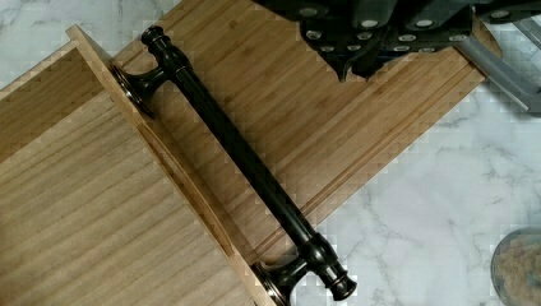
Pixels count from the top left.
Depth to the drawer at (x=77, y=211), please. -> 422 mm.
How far would I have to move to get from the cutting board at (x=331, y=134) to the point at (x=379, y=182) in a straight line? -> 76 mm.
The point at (x=318, y=198) is how far from the camera? -> 416 mm.
